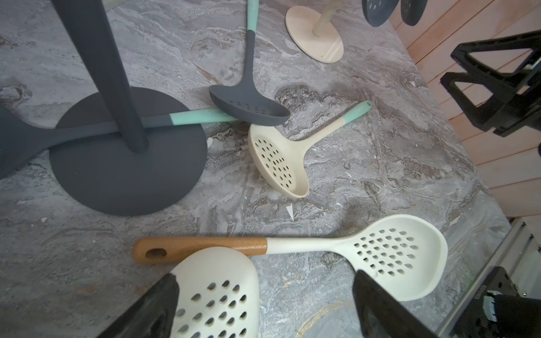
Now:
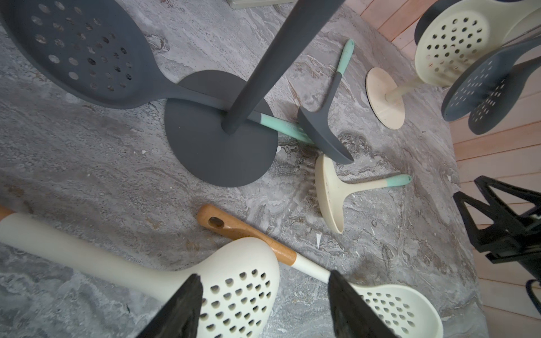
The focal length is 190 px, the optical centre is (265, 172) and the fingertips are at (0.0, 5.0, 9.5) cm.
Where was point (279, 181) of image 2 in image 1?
[223, 173]
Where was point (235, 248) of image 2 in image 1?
[181, 272]
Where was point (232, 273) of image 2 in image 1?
[182, 301]
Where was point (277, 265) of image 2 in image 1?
[249, 261]
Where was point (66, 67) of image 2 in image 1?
out of view
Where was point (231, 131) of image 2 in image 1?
[141, 148]
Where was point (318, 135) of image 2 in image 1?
[235, 108]
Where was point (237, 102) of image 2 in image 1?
[117, 118]
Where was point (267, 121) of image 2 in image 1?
[181, 119]
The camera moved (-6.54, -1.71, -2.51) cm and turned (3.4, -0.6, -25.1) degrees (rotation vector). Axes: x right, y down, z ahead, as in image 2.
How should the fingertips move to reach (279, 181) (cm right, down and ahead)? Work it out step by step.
In image 1: (223, 173)
Lens distortion: small
Corrected for the turn = (223, 173) rotated by (-3.4, 0.6, 25.1) degrees = (226, 166)
Disparity in x = 226 - 279 = -53 px
Pixels from centre = 226 - 265 = -39 px
Depth = (focal length × move right - pixels from centre × move ahead) / disparity = (190 × (-6.54) - (-39) × (-2.51)) / (-53) = (-1242.6 - 97.89) / (-53) = -1340.49 / (-53) = 25.3 cm
Right of the camera = (x - centre x) × depth / focal length = (279 - 265) × 25.3 / 190 = 1.9 cm
Down from the camera = (y - centre y) × depth / focal length = (181 - 172) × 25.3 / 190 = 1.2 cm
Offset = (right, down, depth) - fingertips = (1.9, 1.2, 25.3) - (0.0, 5.0, 9.5) = (1.9, -3.8, 15.8) cm
Between the fingers? no
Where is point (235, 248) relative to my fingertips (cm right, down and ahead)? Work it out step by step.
In image 1: (181, 272)
Lens distortion: small
Corrected for the turn = (181, 272) rotated by (-3.4, 0.6, 25.1) degrees = (143, 240)
Disparity in x = 143 - 235 = -92 px
Pixels from centre = 143 - 265 = -122 px
Depth = (focal length × move right - pixels from centre × move ahead) / disparity = (190 × (-6.54) - (-122) × (-2.51)) / (-92) = (-1242.6 - 306.22) / (-92) = -1548.82 / (-92) = 16.8 cm
Right of the camera ≈ -2.6 cm
Down from the camera ≈ 6.3 cm
Offset = (right, down, depth) - fingertips = (-2.6, 6.3, 16.8) - (0.0, 5.0, 9.5) = (-2.6, 1.3, 7.3) cm
Between the fingers? no
